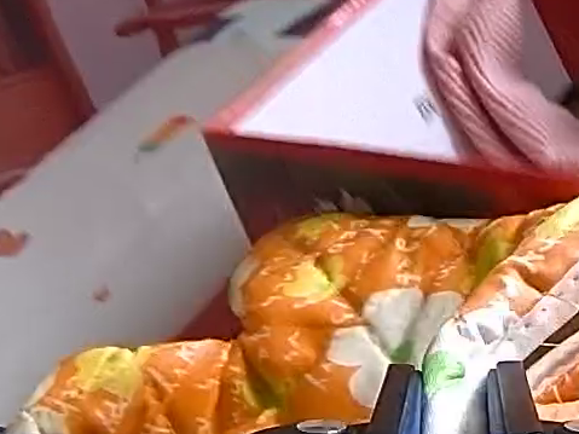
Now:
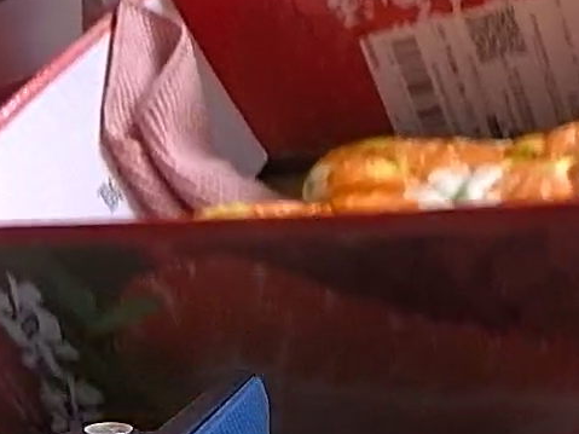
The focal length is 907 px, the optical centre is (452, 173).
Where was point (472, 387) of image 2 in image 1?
out of view
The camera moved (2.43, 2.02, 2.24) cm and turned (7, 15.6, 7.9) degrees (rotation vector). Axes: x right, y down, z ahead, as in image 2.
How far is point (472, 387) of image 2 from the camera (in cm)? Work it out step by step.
Same point in image 1: out of view, so can't triangulate
Estimated depth ≈ 22.8 cm
